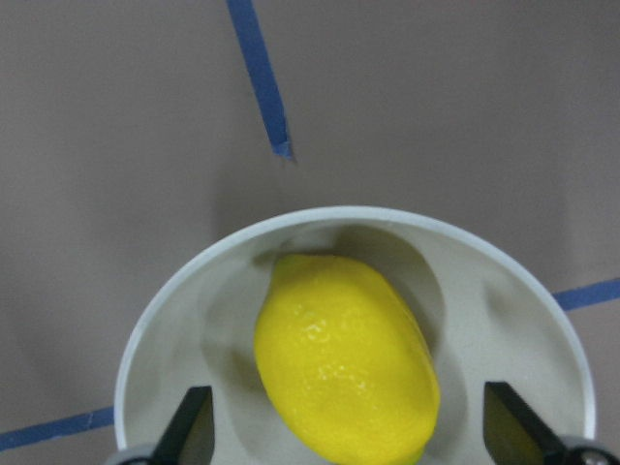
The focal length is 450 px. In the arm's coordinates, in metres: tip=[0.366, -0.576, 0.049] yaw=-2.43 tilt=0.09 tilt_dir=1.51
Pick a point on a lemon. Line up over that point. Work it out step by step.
Lemon: at (345, 358)
Where the gripper would land: (345, 394)
Error right in the image ≈ 0.000 m
Error up in the image ≈ 0.018 m
Image right, in the arm's axes = (cos(yaw), sin(yaw)) = (cos(-2.43), sin(-2.43)) = (-0.757, -0.653)
Image up, in the arm's axes = (-sin(yaw), cos(yaw)) = (0.653, -0.757)
Move = error right × image right + error up × image up = 0.000 × (-0.757, -0.653) + 0.018 × (0.653, -0.757) = (0.012, -0.014) m
Goal = tip + move = (0.366, -0.576) + (0.012, -0.014) = (0.378, -0.590) m
Length of the move = √(0.012² + (-0.014)²) = 0.018 m
Lined up to begin with (within 0.02 m)? 0.018 < 0.02, so yes
